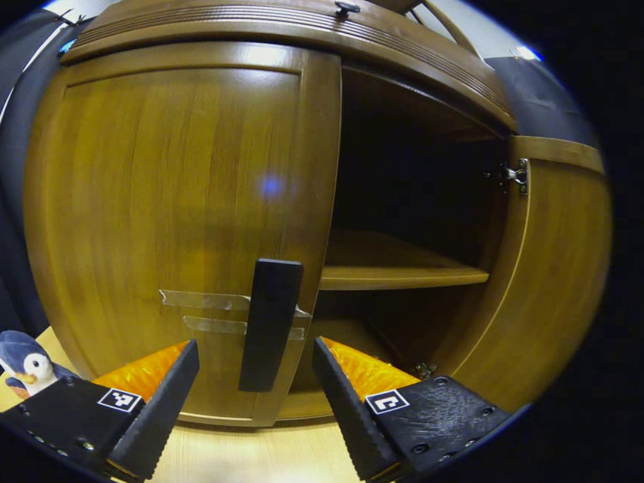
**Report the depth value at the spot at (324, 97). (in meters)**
about 0.147 m

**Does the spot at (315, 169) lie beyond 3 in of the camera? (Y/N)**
Y

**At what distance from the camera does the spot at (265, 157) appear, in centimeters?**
about 14.8 cm

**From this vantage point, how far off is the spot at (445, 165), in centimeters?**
about 35.6 cm

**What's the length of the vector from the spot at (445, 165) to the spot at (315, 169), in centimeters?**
about 30.8 cm

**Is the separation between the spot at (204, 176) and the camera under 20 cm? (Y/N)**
Y

